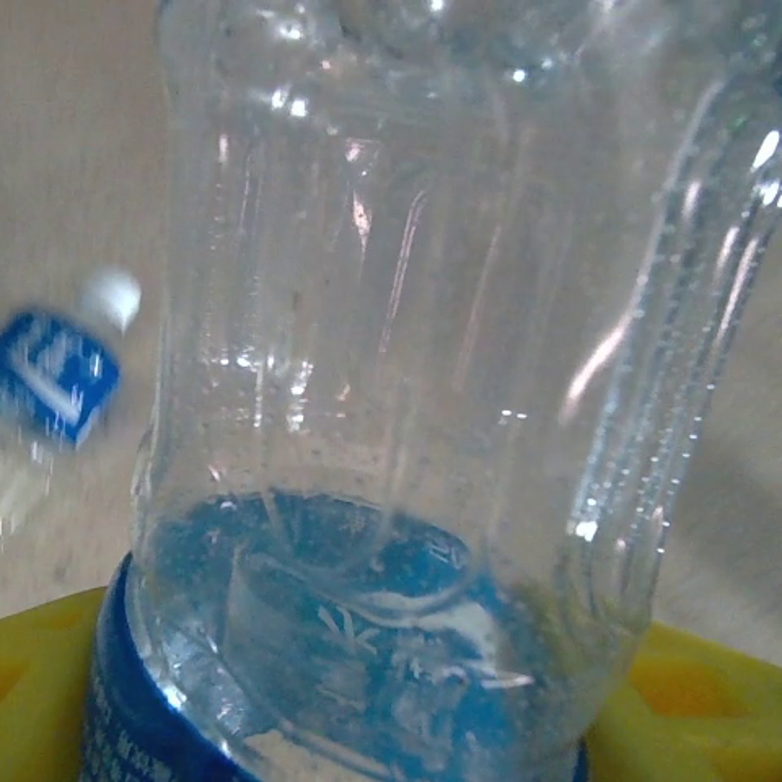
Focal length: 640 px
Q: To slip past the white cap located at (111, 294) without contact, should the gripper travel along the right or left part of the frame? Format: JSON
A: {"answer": "right"}
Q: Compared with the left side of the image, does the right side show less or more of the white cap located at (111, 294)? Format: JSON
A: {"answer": "less"}
